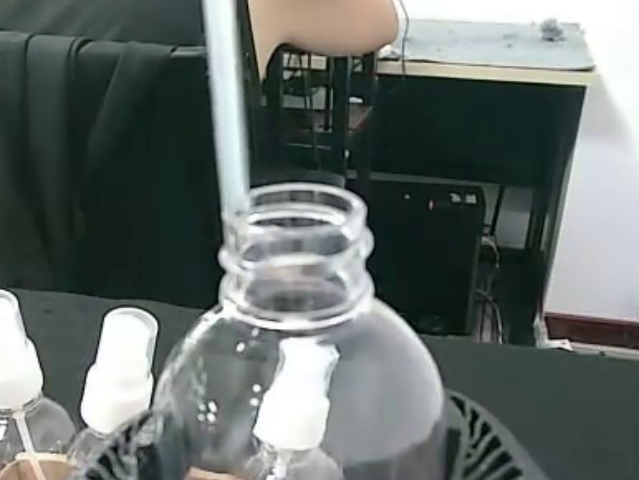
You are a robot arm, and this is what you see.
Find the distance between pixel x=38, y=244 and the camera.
approx. 26.0 inches

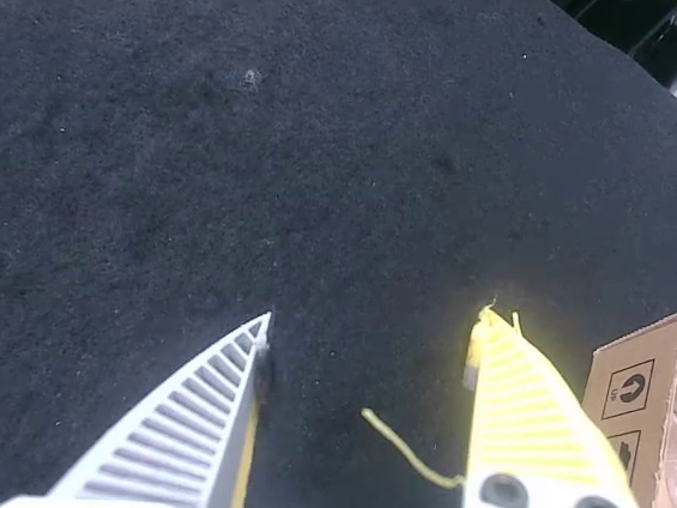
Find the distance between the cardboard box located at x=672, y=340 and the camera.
approx. 8.4 inches

